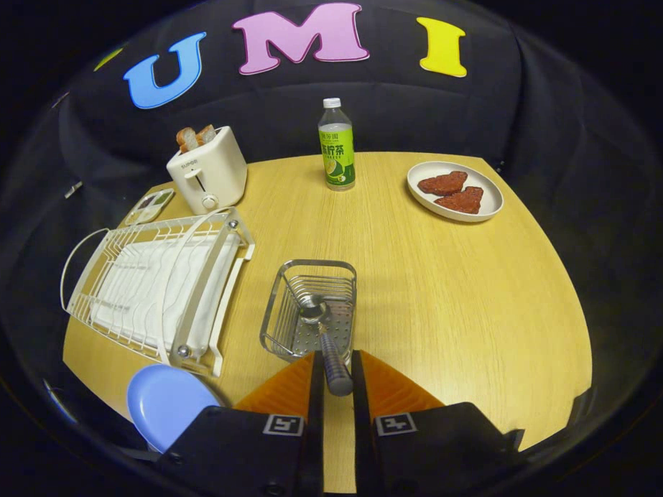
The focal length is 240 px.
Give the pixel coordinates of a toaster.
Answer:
(209, 177)

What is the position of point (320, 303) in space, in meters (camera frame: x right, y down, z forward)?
(-0.014, 0.072, 0.263)

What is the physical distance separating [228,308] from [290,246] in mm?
143

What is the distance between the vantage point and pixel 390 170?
503 millimetres

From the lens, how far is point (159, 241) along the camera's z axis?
38.9 cm

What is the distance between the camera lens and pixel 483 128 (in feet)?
1.825

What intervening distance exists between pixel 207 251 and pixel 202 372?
225 millimetres

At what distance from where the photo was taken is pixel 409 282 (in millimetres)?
296

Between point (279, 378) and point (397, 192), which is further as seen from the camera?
point (397, 192)

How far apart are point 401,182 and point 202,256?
41.8cm

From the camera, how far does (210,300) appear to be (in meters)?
0.288

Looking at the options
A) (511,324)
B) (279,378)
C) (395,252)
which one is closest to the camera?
(279,378)

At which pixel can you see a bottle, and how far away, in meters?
(336, 146), 0.381 meters

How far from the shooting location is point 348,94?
0.503 metres

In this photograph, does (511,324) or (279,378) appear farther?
(511,324)

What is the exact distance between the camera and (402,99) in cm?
50.9

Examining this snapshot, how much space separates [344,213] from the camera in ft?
1.335

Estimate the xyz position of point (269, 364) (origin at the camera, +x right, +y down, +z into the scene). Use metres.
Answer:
(-0.072, 0.150, 0.231)

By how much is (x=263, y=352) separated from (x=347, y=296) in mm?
127
